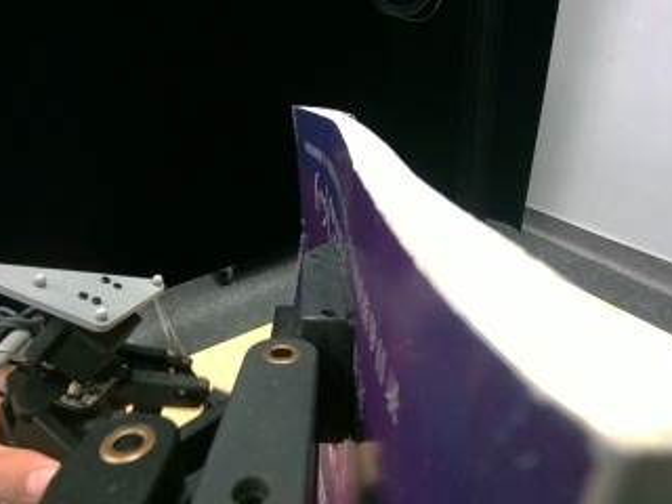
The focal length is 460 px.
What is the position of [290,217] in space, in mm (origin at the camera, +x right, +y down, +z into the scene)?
(-156, -119, 1561)

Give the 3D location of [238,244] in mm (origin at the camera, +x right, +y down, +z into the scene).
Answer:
(-323, -24, 1498)

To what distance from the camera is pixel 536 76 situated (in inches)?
52.22

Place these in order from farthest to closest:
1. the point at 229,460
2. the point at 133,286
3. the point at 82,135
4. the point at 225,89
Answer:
the point at 225,89
the point at 82,135
the point at 133,286
the point at 229,460

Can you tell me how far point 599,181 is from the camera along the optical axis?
150.7 centimetres

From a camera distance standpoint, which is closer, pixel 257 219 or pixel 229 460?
pixel 229 460

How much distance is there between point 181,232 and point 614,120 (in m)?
1.354

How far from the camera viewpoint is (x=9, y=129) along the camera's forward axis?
0.996m

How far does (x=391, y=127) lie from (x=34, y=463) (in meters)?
1.511

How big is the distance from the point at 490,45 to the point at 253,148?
75.7 centimetres

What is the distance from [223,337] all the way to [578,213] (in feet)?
4.191

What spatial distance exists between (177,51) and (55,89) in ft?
0.961

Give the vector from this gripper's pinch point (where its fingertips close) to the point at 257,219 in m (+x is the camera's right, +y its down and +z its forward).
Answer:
(-0.264, -0.113, 1.376)

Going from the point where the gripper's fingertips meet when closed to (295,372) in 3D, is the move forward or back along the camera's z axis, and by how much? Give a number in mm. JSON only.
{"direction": "back", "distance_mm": 38}

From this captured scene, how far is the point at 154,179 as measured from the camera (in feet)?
4.050

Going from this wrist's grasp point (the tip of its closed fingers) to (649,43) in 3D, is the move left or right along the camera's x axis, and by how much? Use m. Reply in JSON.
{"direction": "right", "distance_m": 0.843}

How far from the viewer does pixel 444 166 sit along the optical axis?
1.632 m

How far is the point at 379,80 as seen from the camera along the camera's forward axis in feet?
4.804

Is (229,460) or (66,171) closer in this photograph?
(229,460)

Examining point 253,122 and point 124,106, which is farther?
point 253,122

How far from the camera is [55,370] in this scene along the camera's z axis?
23.2 centimetres

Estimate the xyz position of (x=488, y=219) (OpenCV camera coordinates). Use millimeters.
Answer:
(539, -116, 1637)

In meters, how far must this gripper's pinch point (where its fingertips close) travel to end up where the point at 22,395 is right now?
0.200

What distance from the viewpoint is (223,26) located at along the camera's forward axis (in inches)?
44.88

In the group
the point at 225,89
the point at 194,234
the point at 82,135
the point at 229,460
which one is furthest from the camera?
the point at 194,234

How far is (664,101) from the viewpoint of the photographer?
4.174 ft

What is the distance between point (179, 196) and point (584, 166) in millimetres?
1305
